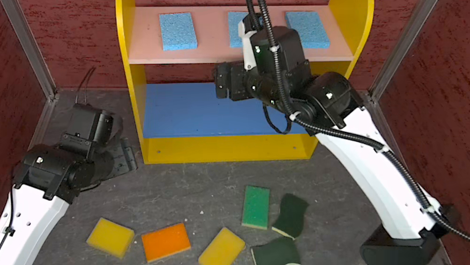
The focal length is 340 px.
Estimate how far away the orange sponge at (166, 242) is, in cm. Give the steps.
Physical size ≈ 12.3 cm
Edge pixels: (143, 248), (189, 236)
Apparent size = √((189 - 143)² + (248 - 236)²) = 48 px
Depth = focal length × physical size / apparent size = 340 × 12.3 / 48 = 87.1 cm
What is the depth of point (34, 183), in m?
0.448
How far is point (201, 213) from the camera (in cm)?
94.5
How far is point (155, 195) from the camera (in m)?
0.976
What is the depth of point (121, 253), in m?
0.855
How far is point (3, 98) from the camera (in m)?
0.984
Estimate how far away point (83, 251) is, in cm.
88.3
